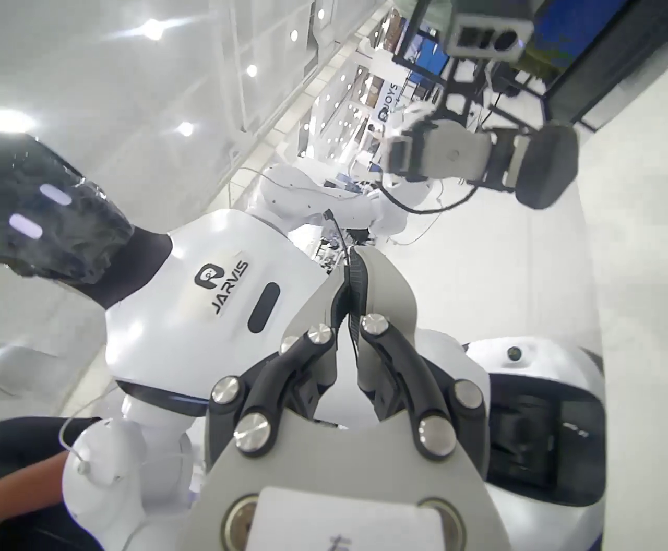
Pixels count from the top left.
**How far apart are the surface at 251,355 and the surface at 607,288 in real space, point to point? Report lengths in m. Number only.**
0.473

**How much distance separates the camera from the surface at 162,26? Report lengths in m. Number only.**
2.420

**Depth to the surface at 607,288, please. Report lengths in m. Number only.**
0.316

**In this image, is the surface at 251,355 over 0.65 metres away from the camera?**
no

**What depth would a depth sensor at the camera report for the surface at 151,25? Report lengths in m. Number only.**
2.318

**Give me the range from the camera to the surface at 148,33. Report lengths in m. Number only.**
2.344

